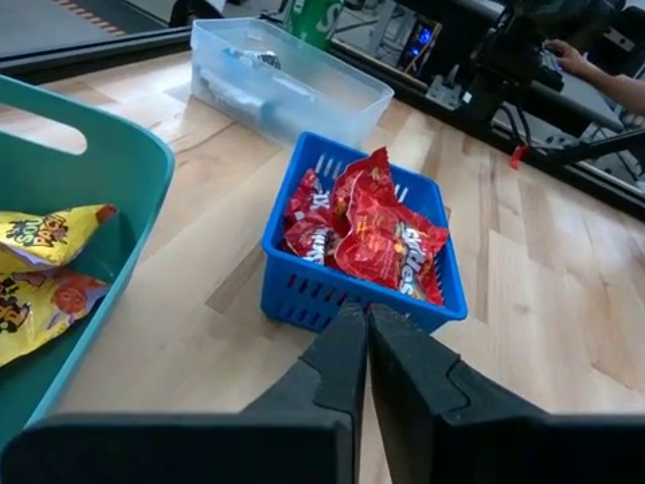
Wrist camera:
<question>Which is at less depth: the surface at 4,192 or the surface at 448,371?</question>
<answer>the surface at 448,371</answer>
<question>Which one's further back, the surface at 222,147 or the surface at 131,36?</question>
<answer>the surface at 131,36</answer>
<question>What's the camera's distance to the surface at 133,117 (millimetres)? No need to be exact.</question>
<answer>369 mm</answer>
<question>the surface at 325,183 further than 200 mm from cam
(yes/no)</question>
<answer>yes</answer>
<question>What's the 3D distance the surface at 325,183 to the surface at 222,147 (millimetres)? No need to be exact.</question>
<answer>107 mm</answer>
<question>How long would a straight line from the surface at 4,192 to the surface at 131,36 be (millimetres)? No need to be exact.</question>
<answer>297 mm</answer>
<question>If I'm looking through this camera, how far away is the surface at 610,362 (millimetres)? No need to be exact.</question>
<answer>340 mm</answer>
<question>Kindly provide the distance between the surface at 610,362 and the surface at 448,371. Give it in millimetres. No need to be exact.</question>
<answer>351 mm</answer>
